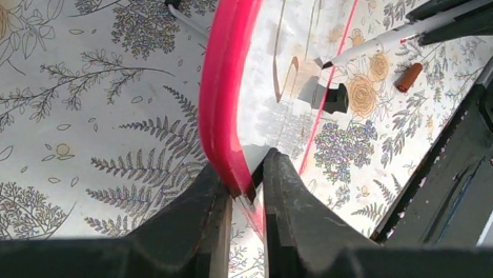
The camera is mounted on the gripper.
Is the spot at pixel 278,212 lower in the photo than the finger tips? yes
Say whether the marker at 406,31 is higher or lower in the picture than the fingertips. higher
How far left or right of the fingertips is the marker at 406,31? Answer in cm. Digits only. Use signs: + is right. 8.4
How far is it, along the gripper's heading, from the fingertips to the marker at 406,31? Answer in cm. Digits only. 11.1
